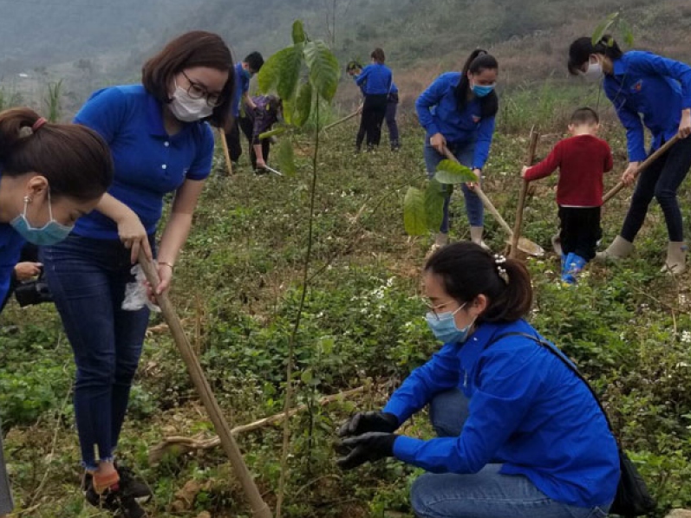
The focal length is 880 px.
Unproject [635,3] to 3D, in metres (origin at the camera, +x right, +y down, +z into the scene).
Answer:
(12.31, -10.93, 38.86)

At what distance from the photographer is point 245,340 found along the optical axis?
15.4ft

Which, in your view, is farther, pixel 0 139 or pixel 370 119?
pixel 370 119

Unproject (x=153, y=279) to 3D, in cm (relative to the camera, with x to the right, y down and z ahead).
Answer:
(-60, 6, 270)

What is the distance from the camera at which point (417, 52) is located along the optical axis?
41.5m

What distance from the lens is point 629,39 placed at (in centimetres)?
364

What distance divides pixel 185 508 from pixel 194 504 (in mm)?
33

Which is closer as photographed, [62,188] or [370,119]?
[62,188]

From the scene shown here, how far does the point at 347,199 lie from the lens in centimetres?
914

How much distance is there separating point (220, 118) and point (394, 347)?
1.88 m

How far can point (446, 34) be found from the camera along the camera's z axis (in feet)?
143

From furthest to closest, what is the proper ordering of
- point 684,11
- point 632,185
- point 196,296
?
point 684,11, point 632,185, point 196,296

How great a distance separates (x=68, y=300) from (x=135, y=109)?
65 centimetres

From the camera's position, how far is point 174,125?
2.85 metres

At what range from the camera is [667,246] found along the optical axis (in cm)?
638

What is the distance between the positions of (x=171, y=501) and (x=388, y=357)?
1.54 m

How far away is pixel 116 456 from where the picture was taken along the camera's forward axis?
3.48 m

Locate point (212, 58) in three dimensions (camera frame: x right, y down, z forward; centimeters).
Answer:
(-41, -62, 268)

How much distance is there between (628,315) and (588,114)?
5.01ft

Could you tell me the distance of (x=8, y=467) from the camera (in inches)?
136

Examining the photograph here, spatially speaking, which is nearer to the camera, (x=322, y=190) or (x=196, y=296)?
(x=196, y=296)

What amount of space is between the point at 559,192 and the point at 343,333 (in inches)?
78.5

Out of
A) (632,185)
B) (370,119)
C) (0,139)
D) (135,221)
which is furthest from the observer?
(370,119)
